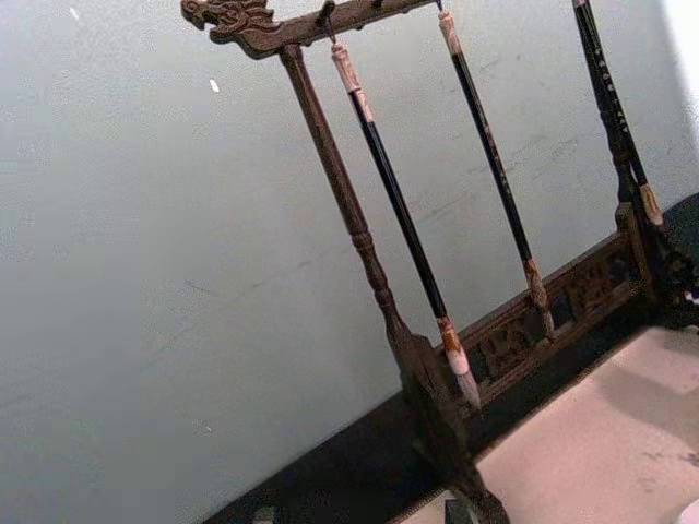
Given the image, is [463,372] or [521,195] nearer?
[463,372]

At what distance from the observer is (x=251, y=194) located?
384 millimetres

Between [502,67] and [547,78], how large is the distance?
6.0cm

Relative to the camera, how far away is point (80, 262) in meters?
0.347

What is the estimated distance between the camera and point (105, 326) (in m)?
0.360

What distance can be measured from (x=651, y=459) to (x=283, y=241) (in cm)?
31.0

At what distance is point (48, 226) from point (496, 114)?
427mm

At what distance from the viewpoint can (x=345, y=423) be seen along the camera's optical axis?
44.6cm

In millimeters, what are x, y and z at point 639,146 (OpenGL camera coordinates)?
(354, 133, -523)

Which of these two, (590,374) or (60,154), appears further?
(60,154)

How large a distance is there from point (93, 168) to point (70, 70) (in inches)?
2.91

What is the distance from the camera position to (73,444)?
36.6 cm

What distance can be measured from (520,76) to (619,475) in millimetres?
381

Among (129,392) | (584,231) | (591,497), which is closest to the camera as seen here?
(591,497)

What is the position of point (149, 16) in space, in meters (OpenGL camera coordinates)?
(-0.159, 0.188, -0.336)

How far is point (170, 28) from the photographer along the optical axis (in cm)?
34.2

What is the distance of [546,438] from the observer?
26.8 cm

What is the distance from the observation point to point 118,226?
35.2 cm

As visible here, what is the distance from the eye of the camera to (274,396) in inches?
16.49

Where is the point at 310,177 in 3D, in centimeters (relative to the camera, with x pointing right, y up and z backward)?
(-3.8, 7.2, -39.9)

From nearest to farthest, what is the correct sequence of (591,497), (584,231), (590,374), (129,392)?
(591,497)
(590,374)
(129,392)
(584,231)

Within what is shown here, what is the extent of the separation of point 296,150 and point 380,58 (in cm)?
11.9

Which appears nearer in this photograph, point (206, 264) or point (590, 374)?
point (590, 374)
